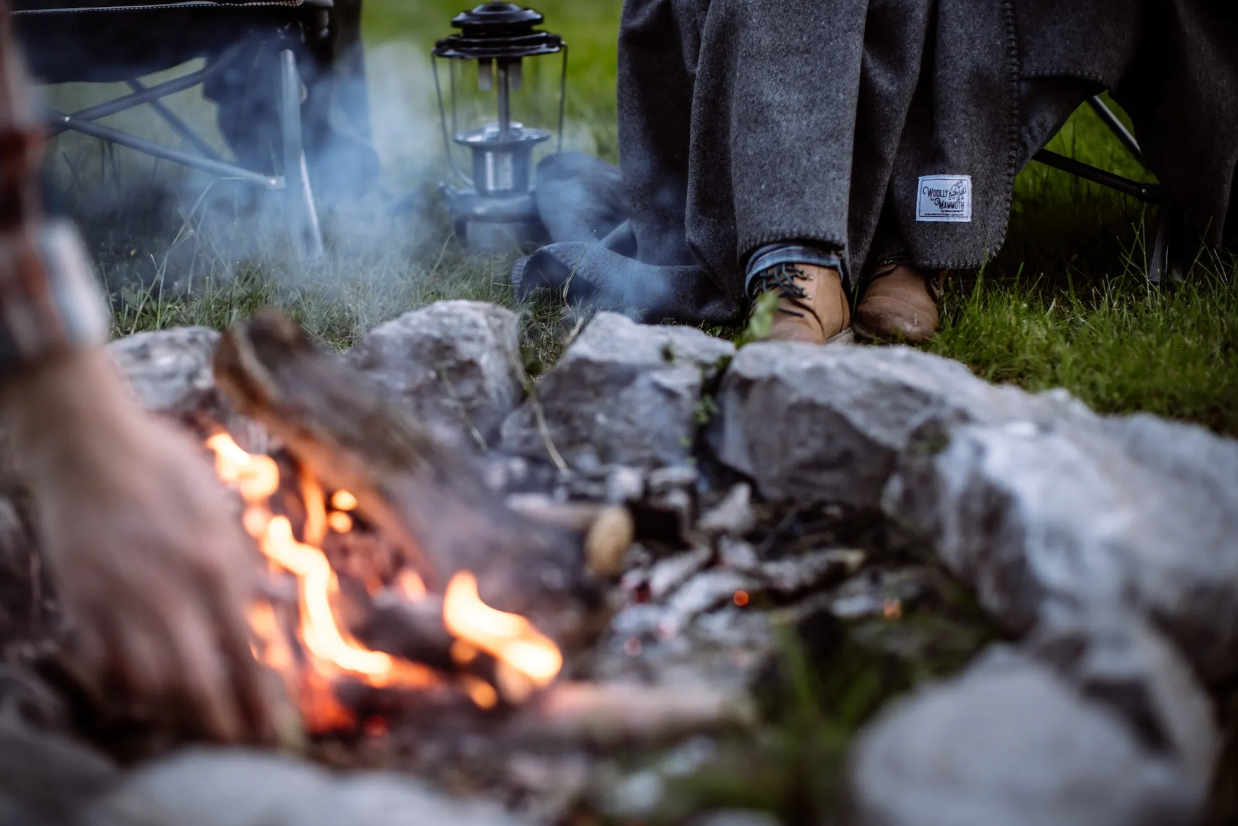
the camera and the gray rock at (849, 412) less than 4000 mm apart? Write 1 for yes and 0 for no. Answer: 1
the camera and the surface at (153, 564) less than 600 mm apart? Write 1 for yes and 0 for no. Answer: 0
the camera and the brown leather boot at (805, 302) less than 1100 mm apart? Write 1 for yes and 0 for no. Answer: 0
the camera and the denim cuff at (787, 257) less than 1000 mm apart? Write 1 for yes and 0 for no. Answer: 0
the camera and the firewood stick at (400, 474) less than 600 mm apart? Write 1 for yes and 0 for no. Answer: 0
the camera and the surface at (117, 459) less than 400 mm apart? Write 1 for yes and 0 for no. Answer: 0
